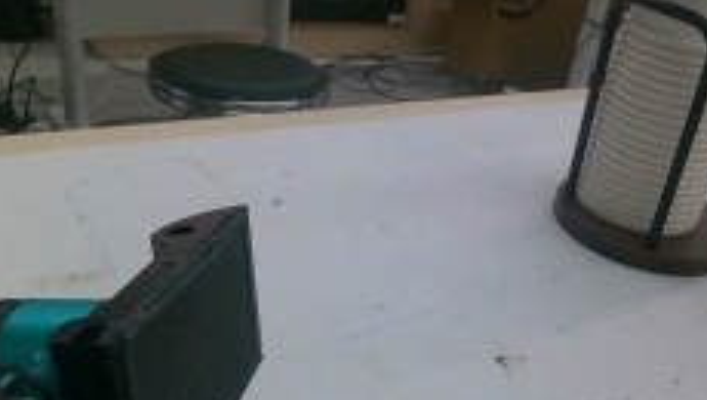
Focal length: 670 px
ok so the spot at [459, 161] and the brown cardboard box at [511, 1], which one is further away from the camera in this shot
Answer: brown cardboard box at [511, 1]
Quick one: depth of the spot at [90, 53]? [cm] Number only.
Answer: 233.5
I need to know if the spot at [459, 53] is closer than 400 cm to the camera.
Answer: Yes
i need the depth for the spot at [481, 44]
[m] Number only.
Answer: 2.767
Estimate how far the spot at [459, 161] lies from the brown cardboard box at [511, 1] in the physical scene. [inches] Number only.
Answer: 95.4
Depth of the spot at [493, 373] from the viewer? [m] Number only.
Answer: 0.255
